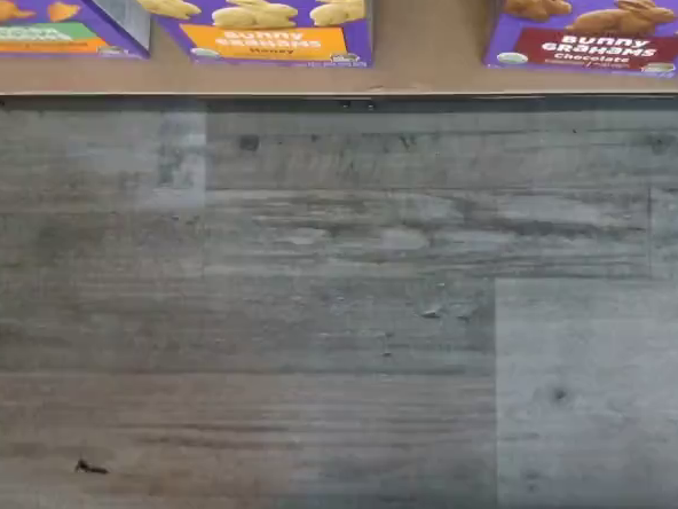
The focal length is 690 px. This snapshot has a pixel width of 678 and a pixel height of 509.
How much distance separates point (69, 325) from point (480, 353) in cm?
35.3

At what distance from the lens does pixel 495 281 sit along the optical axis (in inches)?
22.55

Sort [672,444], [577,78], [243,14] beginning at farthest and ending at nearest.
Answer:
[672,444]
[577,78]
[243,14]

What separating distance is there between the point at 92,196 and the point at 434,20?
32.4cm

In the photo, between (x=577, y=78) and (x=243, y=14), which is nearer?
(x=243, y=14)

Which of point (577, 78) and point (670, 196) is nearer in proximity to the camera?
point (577, 78)

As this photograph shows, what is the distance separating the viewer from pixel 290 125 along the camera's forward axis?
1.956ft

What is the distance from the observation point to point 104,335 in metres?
0.600

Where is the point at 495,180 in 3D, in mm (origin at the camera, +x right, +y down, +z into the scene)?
(131, -62, 578)

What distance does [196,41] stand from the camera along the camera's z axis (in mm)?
481

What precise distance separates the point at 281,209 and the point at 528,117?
0.222m

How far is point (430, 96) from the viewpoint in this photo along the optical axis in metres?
0.533

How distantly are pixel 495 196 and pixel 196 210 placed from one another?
255 millimetres

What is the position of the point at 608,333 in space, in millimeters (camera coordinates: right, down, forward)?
(221, 64, 562)

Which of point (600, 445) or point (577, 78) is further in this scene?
point (600, 445)

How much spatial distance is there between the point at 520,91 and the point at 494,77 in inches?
0.87

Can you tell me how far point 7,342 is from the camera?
1.994 ft

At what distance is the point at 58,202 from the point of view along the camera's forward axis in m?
0.611

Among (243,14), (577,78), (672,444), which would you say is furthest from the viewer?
(672,444)

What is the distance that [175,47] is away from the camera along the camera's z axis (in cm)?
53.5

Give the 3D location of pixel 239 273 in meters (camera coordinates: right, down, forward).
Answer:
(-0.085, 0.016, 0.593)

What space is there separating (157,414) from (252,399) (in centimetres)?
8.3

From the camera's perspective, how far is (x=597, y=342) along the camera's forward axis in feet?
1.847
